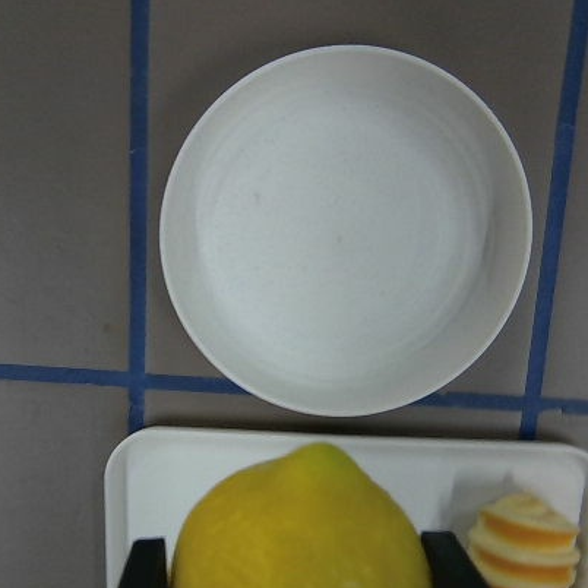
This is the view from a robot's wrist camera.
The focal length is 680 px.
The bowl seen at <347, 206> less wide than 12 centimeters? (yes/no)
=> No.
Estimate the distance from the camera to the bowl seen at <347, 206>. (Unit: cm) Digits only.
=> 38.2
